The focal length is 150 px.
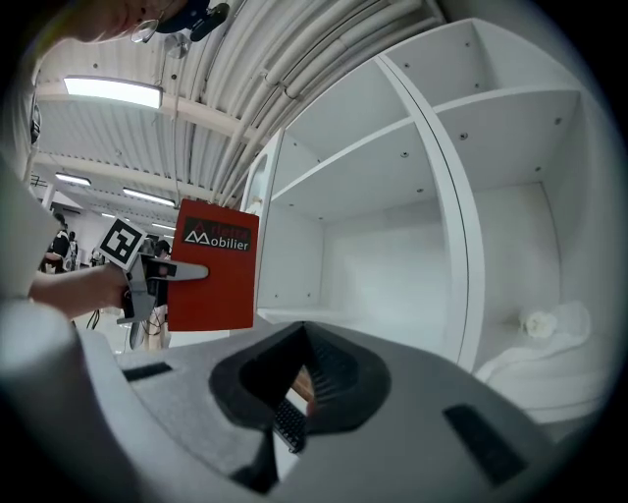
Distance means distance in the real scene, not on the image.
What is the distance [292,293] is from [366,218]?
1.072 feet

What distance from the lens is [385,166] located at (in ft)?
0.788

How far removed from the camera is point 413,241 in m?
0.332

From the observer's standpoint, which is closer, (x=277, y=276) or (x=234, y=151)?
(x=277, y=276)

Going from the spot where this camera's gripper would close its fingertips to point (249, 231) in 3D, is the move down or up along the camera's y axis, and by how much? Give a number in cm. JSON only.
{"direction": "up", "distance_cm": 9.7}

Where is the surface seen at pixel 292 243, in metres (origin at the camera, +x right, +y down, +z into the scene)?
(-0.057, -0.024, 0.462)

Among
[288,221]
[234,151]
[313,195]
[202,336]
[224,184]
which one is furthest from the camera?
[224,184]

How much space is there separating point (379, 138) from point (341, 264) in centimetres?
37.2

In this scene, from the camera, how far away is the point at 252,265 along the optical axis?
0.315 m

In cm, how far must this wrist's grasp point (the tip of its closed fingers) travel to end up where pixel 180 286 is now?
25.8

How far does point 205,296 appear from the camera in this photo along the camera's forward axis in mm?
244

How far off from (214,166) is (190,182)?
0.916 meters

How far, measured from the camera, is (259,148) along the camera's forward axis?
1342mm

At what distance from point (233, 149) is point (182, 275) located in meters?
1.560

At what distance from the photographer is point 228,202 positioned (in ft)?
7.830

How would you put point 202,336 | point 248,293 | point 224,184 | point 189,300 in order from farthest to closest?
point 224,184 → point 202,336 → point 248,293 → point 189,300

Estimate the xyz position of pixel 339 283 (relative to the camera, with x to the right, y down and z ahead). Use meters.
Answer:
(0.092, 0.108, 0.477)

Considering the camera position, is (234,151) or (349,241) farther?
(234,151)

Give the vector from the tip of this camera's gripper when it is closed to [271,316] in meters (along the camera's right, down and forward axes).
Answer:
(-0.085, 0.099, 0.213)

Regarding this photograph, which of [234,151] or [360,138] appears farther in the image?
[234,151]

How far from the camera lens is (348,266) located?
462mm

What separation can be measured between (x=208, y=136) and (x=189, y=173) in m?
1.135

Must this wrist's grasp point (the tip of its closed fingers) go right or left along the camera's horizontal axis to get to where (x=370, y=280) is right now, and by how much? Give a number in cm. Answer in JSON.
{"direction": "right", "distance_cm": 17.6}

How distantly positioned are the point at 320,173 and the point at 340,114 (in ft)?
1.062

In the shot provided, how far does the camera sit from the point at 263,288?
385 mm

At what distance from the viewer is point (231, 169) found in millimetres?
1867

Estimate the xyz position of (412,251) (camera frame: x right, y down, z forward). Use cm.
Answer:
(25.5, 0.1, 33.0)
